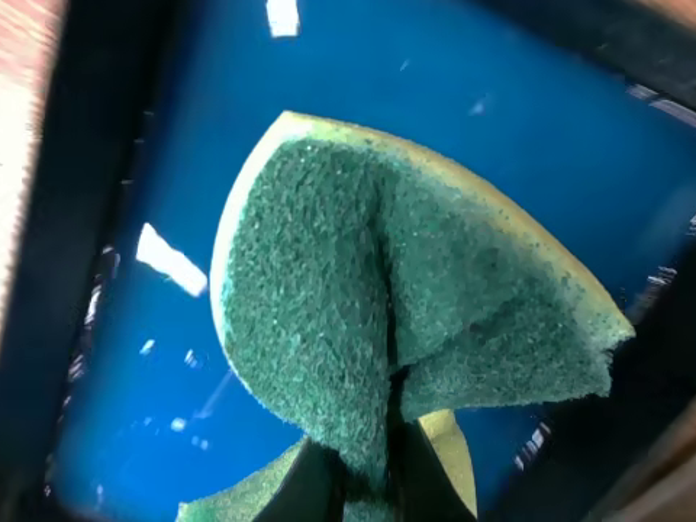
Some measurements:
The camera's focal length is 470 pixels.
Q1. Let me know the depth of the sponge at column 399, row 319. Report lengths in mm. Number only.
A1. 71

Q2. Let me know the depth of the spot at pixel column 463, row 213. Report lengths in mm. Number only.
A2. 65

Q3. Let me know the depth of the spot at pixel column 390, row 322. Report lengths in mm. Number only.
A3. 72

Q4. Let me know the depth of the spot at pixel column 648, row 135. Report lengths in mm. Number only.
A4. 135

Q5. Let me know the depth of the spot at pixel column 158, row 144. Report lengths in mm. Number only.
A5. 163

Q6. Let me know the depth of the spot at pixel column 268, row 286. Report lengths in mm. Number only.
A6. 71

